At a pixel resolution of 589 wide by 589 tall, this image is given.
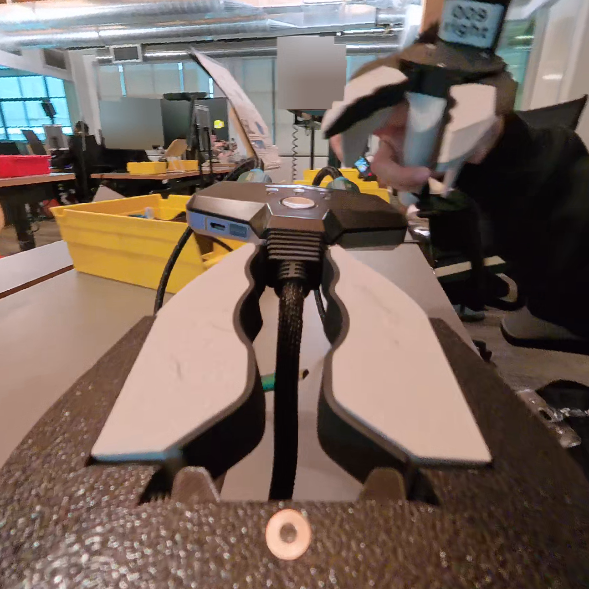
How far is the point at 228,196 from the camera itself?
16.5 cm

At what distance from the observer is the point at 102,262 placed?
54.2cm

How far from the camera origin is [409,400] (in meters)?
0.073

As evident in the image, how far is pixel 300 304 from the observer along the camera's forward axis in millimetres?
122

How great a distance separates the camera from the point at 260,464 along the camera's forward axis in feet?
0.758

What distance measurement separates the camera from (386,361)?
8.1 cm

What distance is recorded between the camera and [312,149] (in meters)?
4.413

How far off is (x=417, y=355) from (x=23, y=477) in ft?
0.250

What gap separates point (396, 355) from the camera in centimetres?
8.2

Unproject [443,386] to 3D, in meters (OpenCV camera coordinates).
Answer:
(0.030, 0.019, 0.076)

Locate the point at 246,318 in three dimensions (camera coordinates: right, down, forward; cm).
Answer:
(-1.3, 0.6, 9.8)

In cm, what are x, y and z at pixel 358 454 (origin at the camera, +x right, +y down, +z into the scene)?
(1.2, 3.0, 7.1)

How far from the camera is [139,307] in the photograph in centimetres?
45.6
